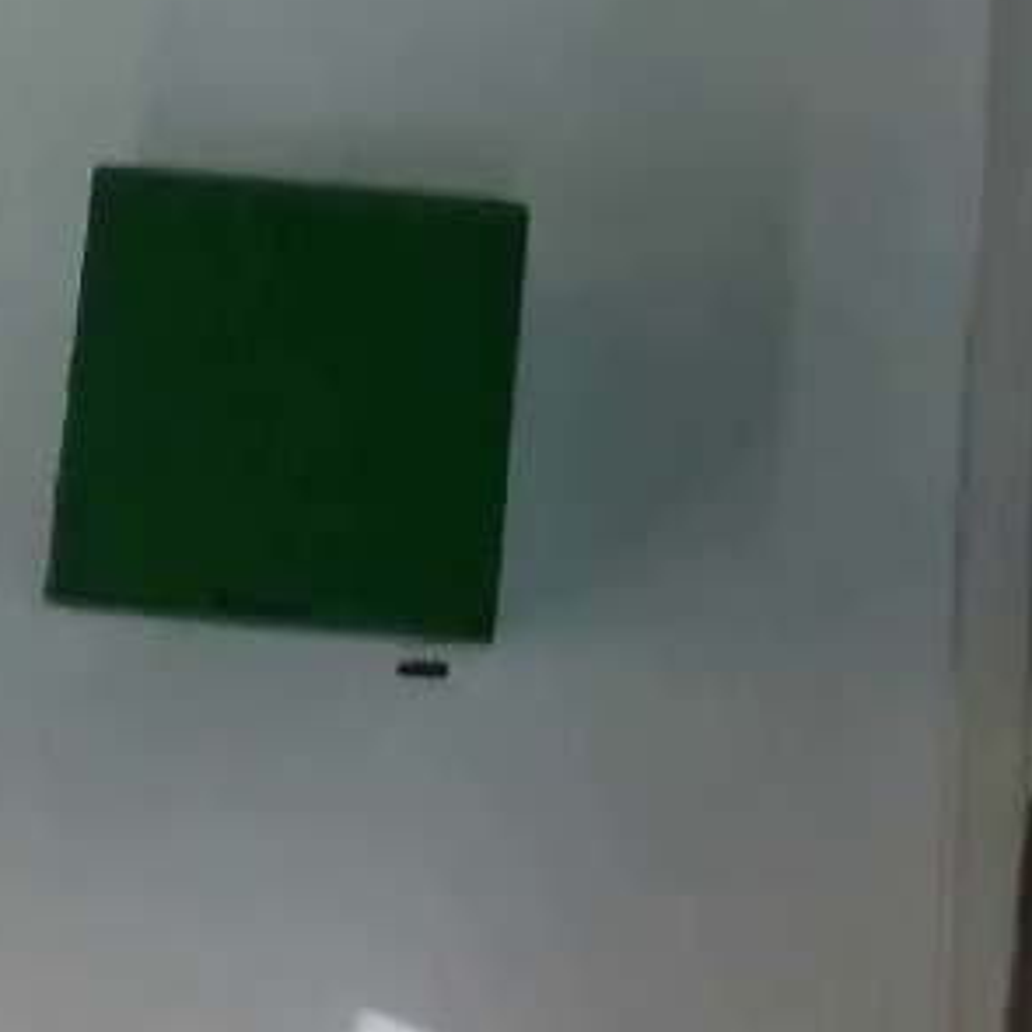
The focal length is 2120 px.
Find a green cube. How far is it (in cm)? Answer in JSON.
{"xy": [292, 351], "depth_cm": 23.4}
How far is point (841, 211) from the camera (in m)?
0.285
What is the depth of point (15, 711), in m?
0.277
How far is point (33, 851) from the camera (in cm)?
27.4
